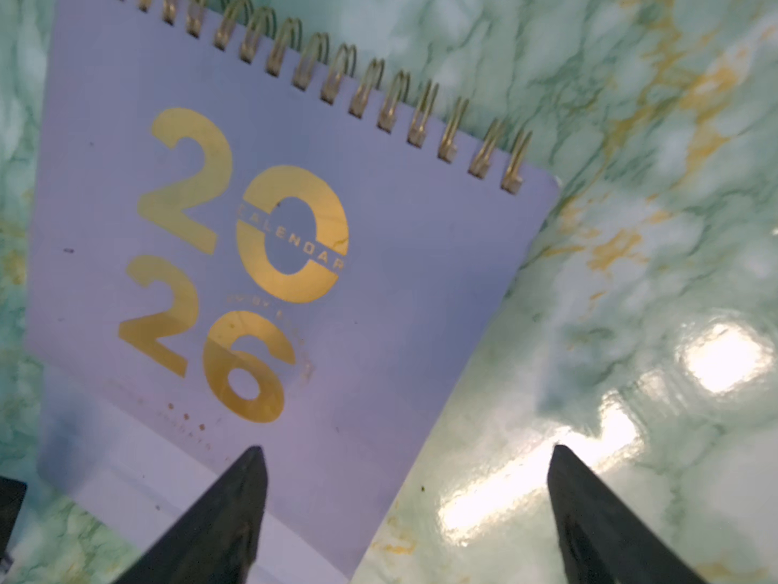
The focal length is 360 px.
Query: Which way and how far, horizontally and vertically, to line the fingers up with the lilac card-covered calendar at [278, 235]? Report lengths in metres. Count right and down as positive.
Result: (-0.037, -0.046)
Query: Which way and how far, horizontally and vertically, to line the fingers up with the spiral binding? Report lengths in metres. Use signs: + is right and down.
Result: (-0.017, -0.089)
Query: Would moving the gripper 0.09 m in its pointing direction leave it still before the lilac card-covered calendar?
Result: no
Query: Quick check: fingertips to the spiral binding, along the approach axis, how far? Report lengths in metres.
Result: 0.053
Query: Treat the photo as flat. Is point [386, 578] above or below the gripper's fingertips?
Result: below
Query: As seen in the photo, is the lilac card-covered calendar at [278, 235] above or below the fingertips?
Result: above
